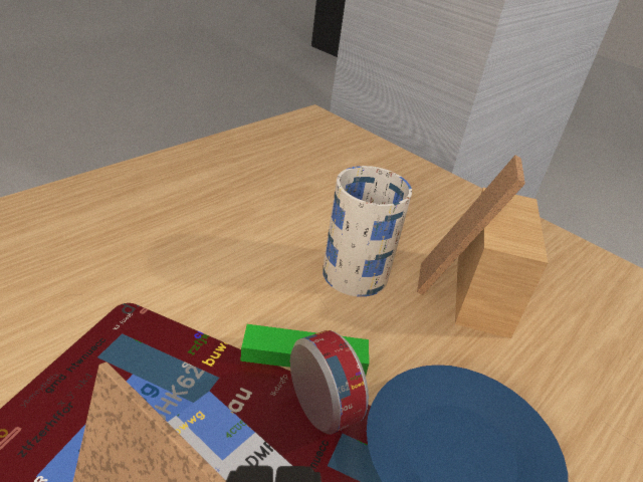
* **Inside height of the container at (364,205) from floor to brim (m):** 0.12
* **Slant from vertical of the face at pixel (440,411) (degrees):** 89
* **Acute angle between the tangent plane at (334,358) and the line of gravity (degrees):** 78
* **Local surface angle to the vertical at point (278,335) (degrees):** 90
